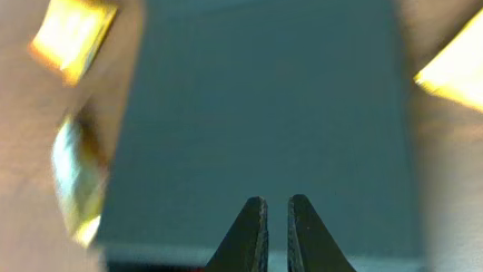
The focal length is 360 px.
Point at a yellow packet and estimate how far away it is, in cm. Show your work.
Location: (67, 41)
Edge pixels: (45, 17), (99, 45)
Size in pixels = sqrt((99 - 45)^2 + (45 - 17)^2) = 61 px
Physical size ≈ 5.1 cm
Depth = focal length * physical size / size in pixels = 360 * 5.1 / 61 = 30.1 cm
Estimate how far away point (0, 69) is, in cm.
37.9
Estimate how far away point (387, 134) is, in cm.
18.9
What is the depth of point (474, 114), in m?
0.225
